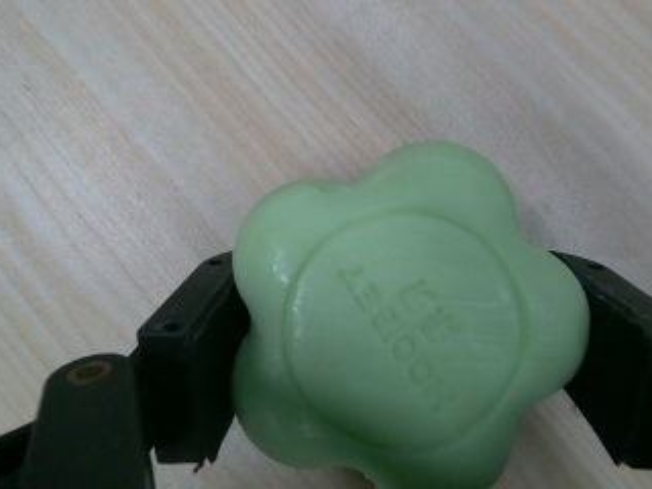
What's the distance from my viewpoint to point <82, 322> in centimetres? A rough figure will do.

11

I need the actual distance from the green flower-shaped soap @ <406, 333> to point <174, 469>, not the on-screen one. Measure in centimetres. A rough figure will do.

6

What distance separates point <174, 469> from the camera in centimetres? A rough figure will do.

9

What is the depth value of point <447, 119> in centimetres? A rough figure will do.

11

Along the viewing direction, how far away is the green flower-shaped soap @ <406, 333> in centimetres? A rough figure will do.

6

Measure the straight-line distance from point <571, 29> to point <469, 310>. Measure in centimetres. A rough figure will do.

9

